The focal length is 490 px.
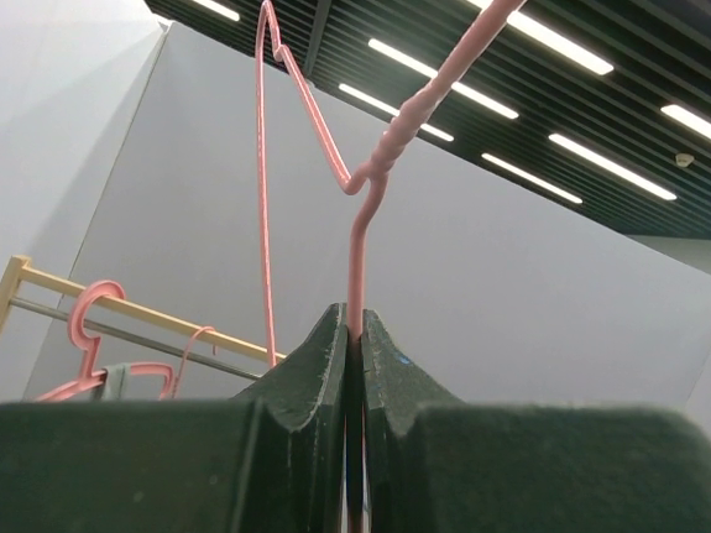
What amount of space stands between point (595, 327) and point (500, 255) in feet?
0.826

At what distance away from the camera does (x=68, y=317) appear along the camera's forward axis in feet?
1.647

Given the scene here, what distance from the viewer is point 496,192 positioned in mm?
892

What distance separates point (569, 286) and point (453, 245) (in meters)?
0.252

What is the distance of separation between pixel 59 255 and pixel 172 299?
0.591 feet

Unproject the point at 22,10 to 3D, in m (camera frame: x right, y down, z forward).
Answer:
(-0.309, -0.238, 0.443)

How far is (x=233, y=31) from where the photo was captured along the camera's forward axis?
12.043 ft

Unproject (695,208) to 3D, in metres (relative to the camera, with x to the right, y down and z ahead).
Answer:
(2.612, -0.447, 3.657)

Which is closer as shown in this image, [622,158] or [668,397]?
[668,397]

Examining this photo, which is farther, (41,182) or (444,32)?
(444,32)

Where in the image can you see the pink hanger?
(353,268)

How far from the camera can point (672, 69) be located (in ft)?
7.809

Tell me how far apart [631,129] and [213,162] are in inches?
120.06

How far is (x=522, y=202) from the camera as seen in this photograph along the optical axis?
0.902 metres

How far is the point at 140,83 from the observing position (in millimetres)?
761

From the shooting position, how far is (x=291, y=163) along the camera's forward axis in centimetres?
82.5

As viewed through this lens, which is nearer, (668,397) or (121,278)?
(121,278)

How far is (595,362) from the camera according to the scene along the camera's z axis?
96.0 centimetres
